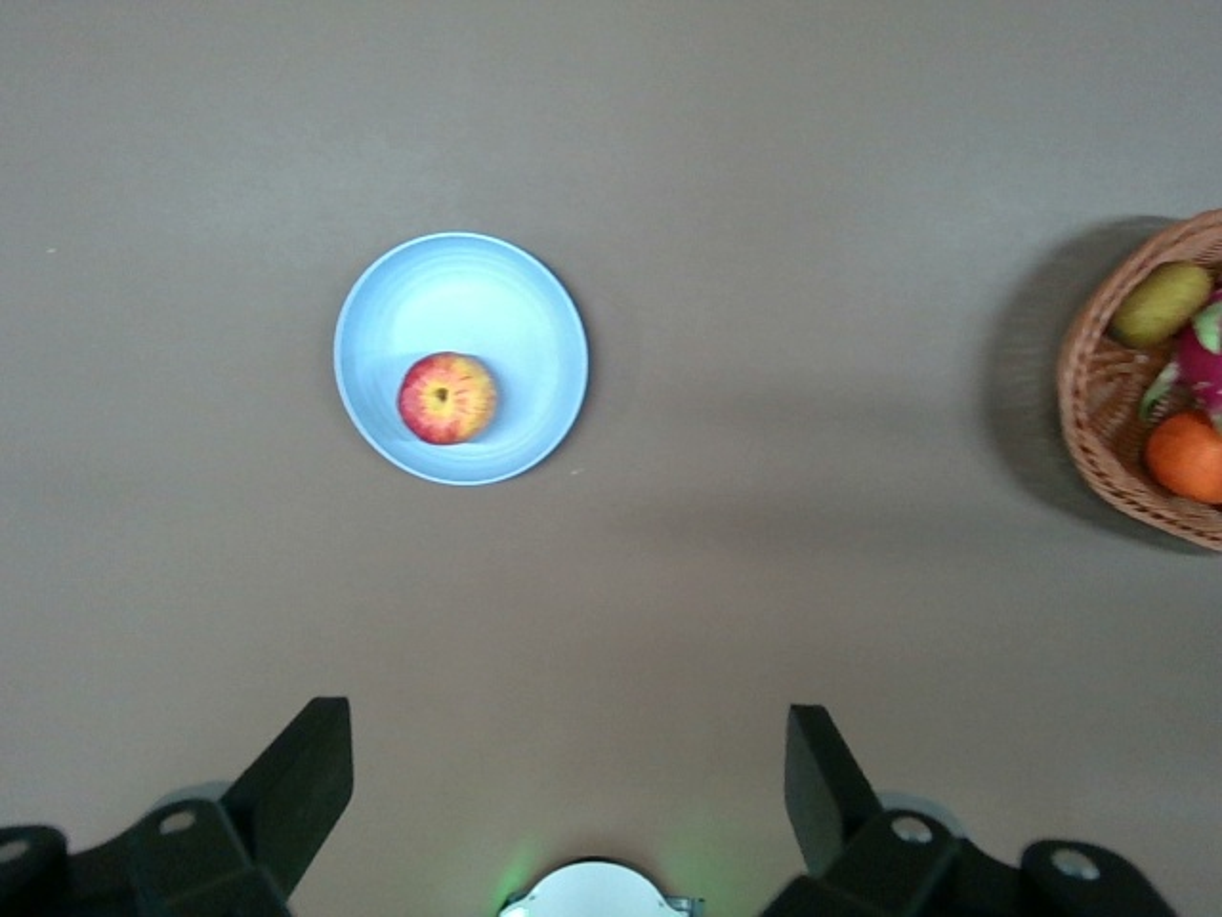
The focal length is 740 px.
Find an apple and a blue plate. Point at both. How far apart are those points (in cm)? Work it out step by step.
Apple: at (447, 396), depth ≈ 55.3 cm
Blue plate: at (447, 291), depth ≈ 59.1 cm
Difference in the image plane ≈ 8.8 cm
Depth difference = 59.1 - 55.3 = 3.8 cm
Distance = sqrt(difference in the image plane^2 + depth difference^2) = sqrt(8.8^2 + 3.8^2) = 9.6 cm
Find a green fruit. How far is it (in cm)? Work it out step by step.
Position in the image: (1177, 287)
Edges: (1139, 282), (1183, 325)
Size in the image = sqrt((1183 - 1139)^2 + (325 - 282)^2) = 62 px
True size ≈ 4.4 cm
Distance from the camera = focal length * true size / size in the image = 740 * 4.4 / 62 = 52.5 cm
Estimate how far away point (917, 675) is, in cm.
67.8
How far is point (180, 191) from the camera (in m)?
0.58
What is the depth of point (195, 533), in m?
0.64
